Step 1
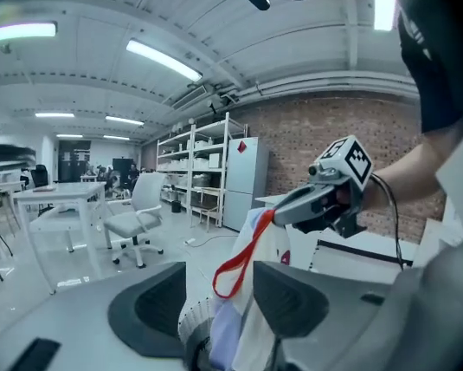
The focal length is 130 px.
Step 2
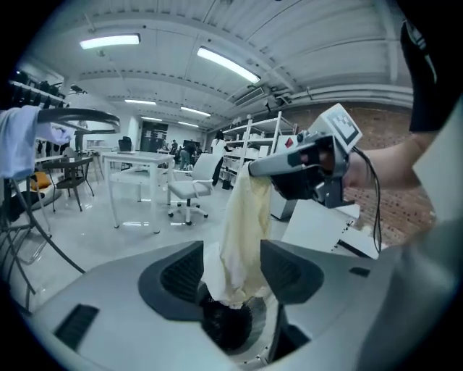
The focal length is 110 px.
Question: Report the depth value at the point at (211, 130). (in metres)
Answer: 5.01 m from the camera.

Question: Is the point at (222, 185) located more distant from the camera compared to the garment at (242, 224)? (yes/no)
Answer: Yes.

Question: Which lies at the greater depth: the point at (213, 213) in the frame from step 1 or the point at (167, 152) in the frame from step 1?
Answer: The point at (167, 152) in the frame from step 1 is the more distant one.

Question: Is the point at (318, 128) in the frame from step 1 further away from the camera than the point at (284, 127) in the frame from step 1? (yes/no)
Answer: No.

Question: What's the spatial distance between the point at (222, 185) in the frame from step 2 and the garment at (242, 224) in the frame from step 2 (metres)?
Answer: Roughly 3.41 m in a straight line.

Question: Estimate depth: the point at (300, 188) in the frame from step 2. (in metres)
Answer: Around 0.16 m.

